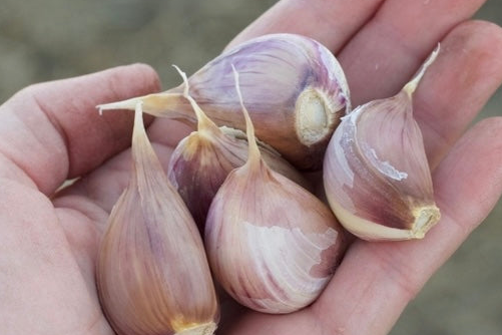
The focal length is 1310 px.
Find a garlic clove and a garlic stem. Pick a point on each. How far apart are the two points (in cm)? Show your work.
Garlic clove: pixel (269, 91), depth ≈ 28.6 cm
Garlic stem: pixel (421, 72), depth ≈ 28.6 cm
Difference in the image plane ≈ 3.4 cm
Depth difference = 28.6 − 28.6 = 0.0 cm
Distance = √(difference in the image plane² + depth difference²) = √(3.4² + 0.0²) = 3.4 cm
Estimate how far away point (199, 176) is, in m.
0.282
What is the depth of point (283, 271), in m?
0.270
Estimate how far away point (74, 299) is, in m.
0.271
